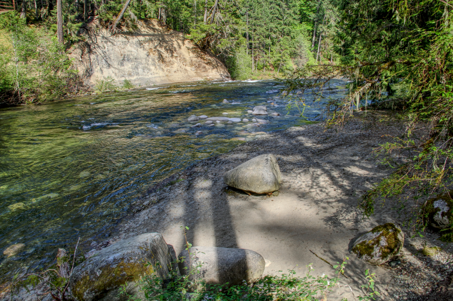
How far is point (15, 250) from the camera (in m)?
4.141
